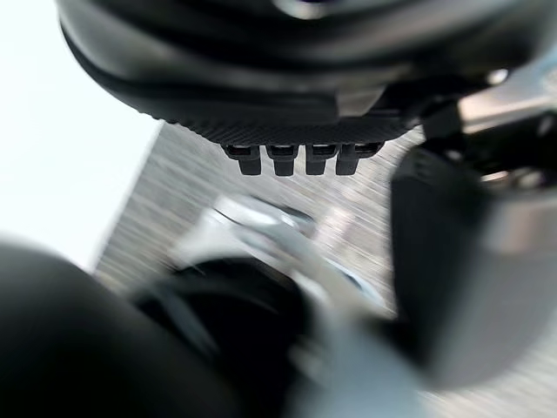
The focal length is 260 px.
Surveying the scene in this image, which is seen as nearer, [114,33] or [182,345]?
[114,33]

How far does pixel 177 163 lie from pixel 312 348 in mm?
654

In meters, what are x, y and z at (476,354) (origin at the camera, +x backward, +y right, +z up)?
(-0.048, 0.034, -0.025)

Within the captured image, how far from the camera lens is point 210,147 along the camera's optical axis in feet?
2.102

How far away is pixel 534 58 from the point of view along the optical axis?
3.9cm

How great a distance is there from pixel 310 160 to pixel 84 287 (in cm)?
9.3

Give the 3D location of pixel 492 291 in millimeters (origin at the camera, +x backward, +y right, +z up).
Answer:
(-42, 32, -12)

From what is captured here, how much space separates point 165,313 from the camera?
0.077m

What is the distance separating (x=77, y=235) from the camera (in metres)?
0.597

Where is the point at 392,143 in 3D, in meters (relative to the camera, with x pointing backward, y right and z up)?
(-0.639, 0.247, 0.188)

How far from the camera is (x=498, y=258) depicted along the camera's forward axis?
4.0 cm

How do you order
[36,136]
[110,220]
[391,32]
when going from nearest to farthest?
[391,32] < [36,136] < [110,220]

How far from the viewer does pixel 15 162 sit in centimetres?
37.6

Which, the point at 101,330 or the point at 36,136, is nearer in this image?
the point at 101,330

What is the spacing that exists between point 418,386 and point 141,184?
2.415 ft

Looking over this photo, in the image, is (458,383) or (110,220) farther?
(110,220)

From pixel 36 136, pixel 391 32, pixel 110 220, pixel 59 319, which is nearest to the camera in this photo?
pixel 391 32

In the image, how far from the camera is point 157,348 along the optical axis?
0.100 metres

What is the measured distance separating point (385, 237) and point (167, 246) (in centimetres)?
56.9

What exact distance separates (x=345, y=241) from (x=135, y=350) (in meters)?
0.634

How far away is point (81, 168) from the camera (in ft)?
1.674

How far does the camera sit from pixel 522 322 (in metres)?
0.044

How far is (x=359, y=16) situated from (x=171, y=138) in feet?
2.285
